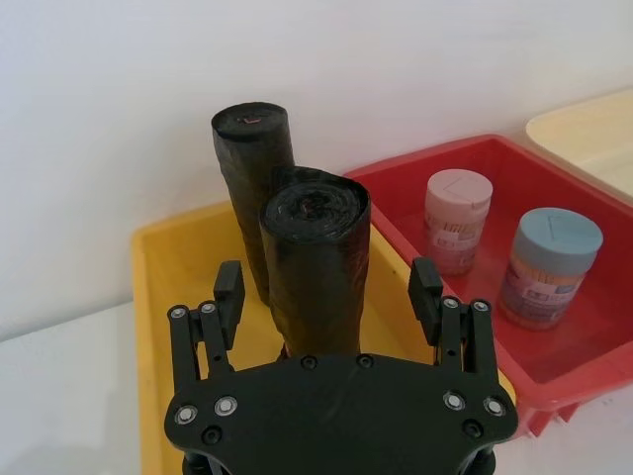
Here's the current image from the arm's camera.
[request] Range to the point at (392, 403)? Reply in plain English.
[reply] Somewhere near 105 mm.
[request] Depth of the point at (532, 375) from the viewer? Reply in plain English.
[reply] Around 276 mm.
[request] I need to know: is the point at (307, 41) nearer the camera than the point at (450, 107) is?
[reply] yes
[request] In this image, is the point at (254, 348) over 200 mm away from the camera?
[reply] yes
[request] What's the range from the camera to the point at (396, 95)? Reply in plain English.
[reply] The point at (396, 95) sits about 341 mm away.
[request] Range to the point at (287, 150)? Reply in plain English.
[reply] 242 mm.
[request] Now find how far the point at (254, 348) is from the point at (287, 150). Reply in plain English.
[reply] Close to 157 mm.
